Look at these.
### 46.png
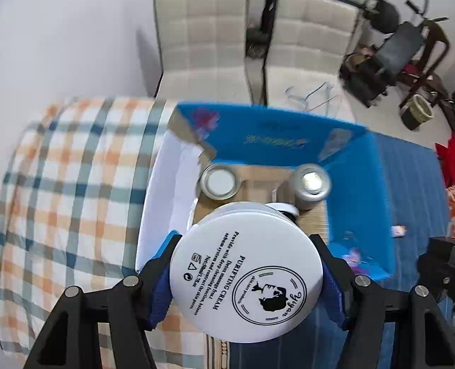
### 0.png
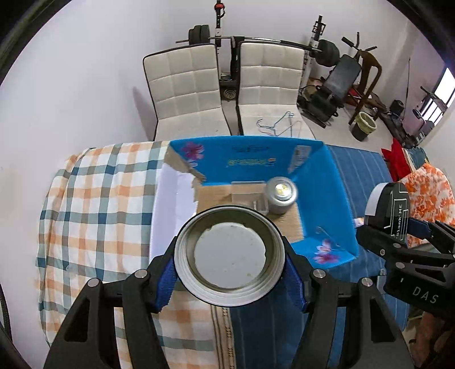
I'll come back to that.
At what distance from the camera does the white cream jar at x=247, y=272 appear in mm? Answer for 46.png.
about 85 mm

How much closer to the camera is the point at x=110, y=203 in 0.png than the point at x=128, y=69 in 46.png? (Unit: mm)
476 mm

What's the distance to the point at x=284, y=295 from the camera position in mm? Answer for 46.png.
about 84 mm

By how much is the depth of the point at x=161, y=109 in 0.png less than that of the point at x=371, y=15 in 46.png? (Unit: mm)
142 mm

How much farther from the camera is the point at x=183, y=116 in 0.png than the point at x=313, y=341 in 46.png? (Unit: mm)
674 mm

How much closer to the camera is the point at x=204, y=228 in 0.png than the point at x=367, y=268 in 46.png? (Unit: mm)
141 mm

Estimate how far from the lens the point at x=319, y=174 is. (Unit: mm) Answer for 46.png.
about 332 mm

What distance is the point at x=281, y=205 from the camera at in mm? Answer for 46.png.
about 308 mm

